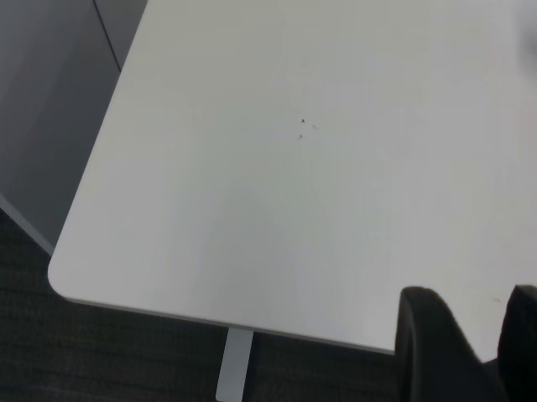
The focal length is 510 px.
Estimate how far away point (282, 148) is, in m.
0.56
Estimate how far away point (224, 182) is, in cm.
54.3
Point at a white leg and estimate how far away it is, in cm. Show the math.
Pixel: (233, 368)
Opposite edges: (222, 363), (247, 368)
Size in pixels = sqrt((247 - 222)^2 + (368 - 363)^2) = 25 px
True size: about 5.5 cm
Distance from the camera = focal length * true size / size in pixels = 510 * 5.5 / 25 = 112.2 cm
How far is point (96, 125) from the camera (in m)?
1.11
